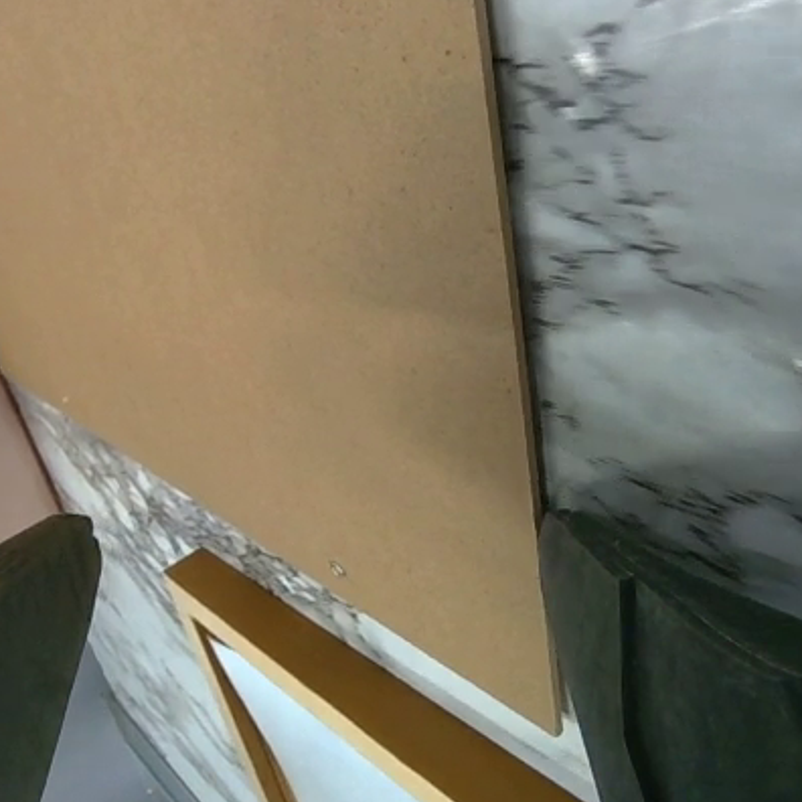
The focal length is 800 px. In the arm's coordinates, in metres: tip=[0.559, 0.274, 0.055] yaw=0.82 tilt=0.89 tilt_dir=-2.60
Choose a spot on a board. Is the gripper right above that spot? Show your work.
Board: pixel (225, 233)
Going straight down, the gripper lands at: (439, 452)
Error right in the picture ≈ -0.072 m
Error up in the picture ≈ 0.024 m
Picture right, in the arm's axes = (cos(yaw), sin(yaw)) = (cos(0.82), sin(0.82)) = (0.682, 0.731)
Picture up, in the arm's axes = (-sin(yaw), cos(yaw)) = (-0.731, 0.682)
Move = error right × picture right + error up × picture up = -0.072 × (0.682, 0.731) + 0.024 × (-0.731, 0.682) = (-0.067, -0.036) m
New position = tip + move = (0.559, 0.274) + (-0.067, -0.036) = (0.492, 0.238) m
Length of the move = √((-0.067)² + (-0.036)²) = 0.076 m
Lined up (within 0.02 m)? 0.076 ≥ 0.02, so no
